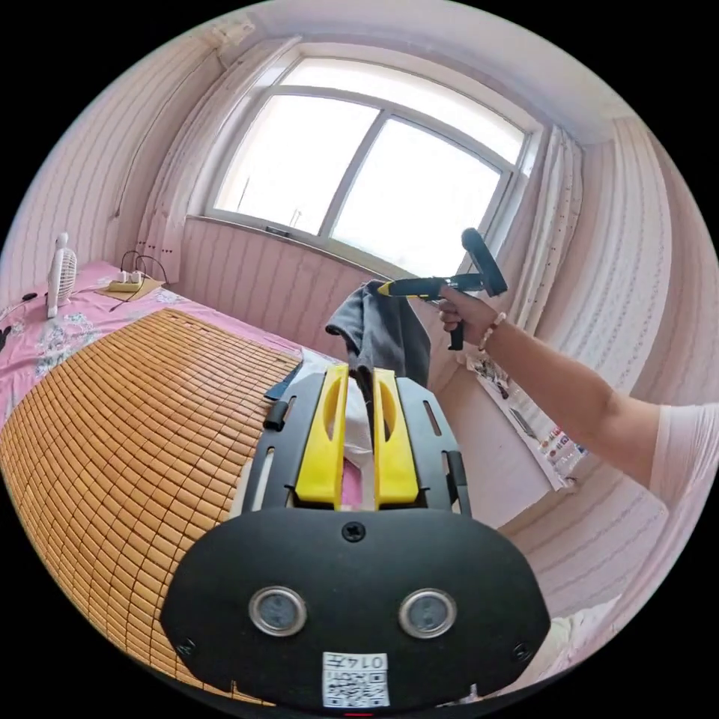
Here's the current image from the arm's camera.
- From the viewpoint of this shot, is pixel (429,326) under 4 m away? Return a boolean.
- true
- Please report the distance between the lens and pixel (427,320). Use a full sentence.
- The photo places pixel (427,320) at a depth of 1.45 m.
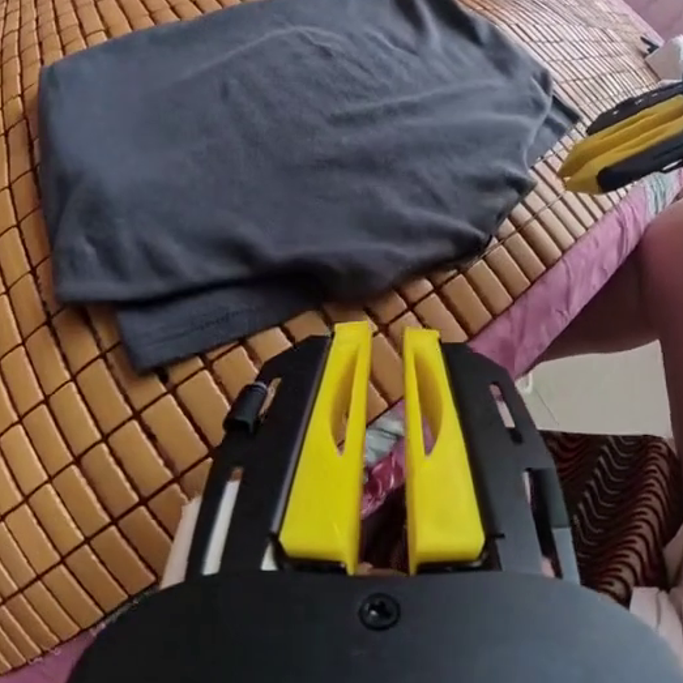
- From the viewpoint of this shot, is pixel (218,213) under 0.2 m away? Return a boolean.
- false
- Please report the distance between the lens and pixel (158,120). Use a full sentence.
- The photo places pixel (158,120) at a depth of 0.26 m.
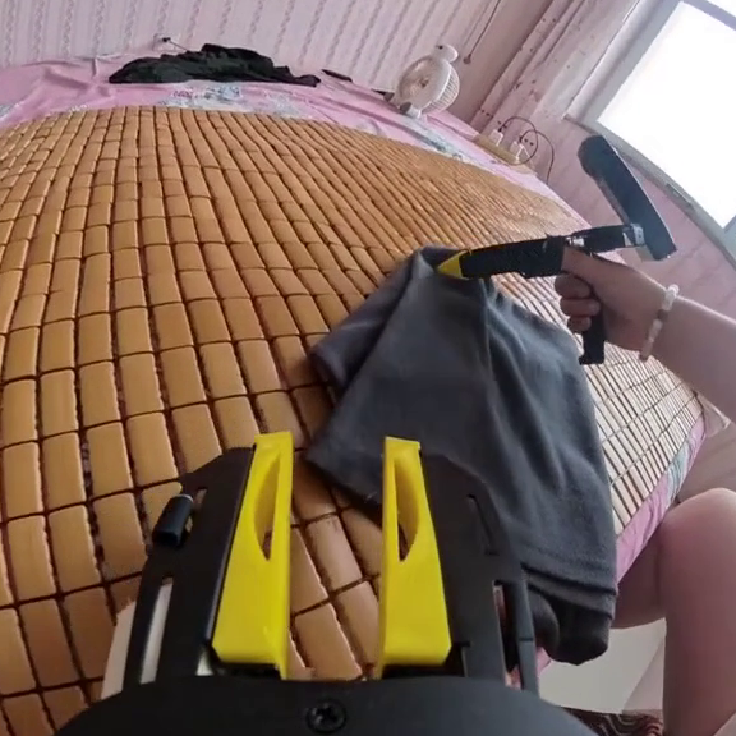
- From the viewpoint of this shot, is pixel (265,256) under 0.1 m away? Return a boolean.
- false
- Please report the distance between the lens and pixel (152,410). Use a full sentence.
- The photo places pixel (152,410) at a depth of 0.19 m.
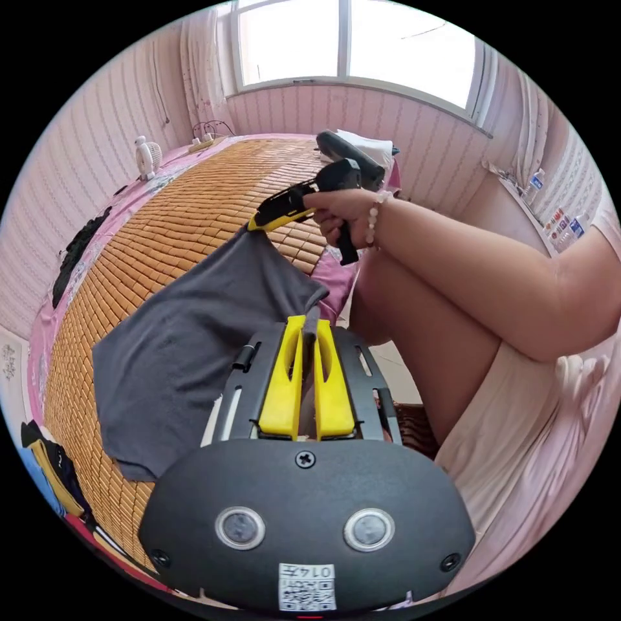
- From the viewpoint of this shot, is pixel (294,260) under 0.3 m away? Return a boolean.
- false
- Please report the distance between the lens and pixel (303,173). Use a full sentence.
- The photo places pixel (303,173) at a depth of 0.54 m.
